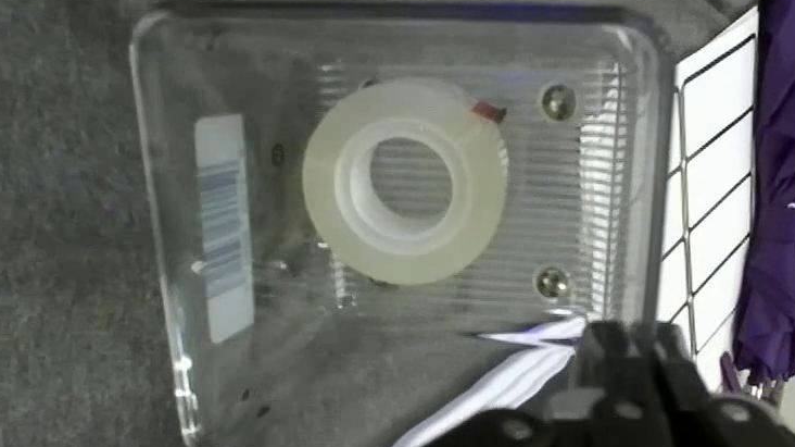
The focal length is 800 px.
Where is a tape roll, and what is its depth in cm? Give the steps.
Location: (477, 212)
Edges: (302, 172), (506, 191)
Size in the image = sqrt((506 - 302)**2 + (191 - 172)**2) = 205 px
Real size ~ 6.1 cm
Depth = focal length * real size / size in the image = 800 * 6.1 / 205 = 23.8 cm
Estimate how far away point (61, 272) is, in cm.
22.8
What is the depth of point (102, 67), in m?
0.225
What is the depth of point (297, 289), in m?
0.258
